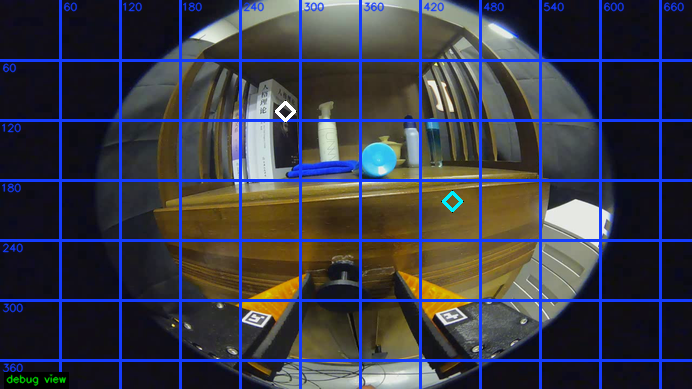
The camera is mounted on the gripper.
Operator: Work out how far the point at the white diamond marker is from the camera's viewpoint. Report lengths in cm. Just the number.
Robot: 38.2
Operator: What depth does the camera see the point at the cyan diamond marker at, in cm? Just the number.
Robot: 12.5
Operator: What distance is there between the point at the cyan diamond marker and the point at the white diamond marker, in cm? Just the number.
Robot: 44.9
